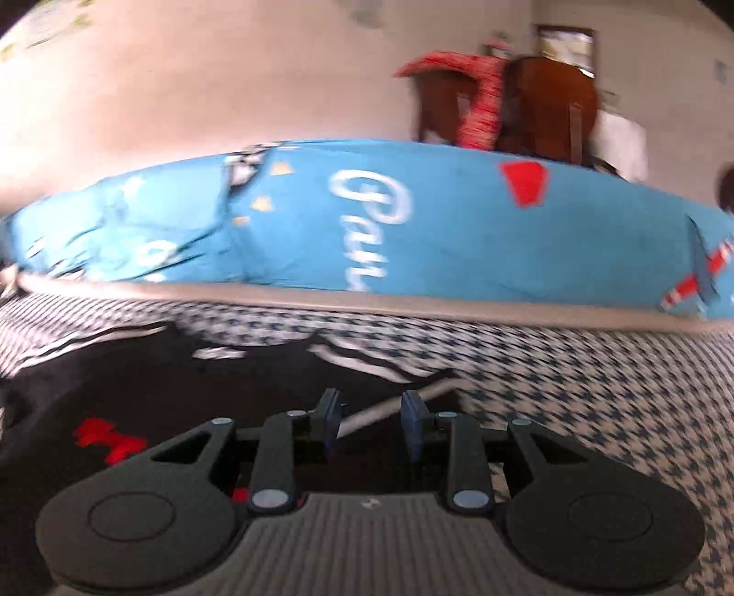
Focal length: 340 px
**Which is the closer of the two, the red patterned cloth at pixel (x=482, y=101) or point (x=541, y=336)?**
point (x=541, y=336)

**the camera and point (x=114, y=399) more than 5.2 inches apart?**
Yes.

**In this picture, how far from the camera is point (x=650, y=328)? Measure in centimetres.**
32.4

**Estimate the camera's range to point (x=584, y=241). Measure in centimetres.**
33.6

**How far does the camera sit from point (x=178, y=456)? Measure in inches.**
2.7

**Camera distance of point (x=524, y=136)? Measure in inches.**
35.9

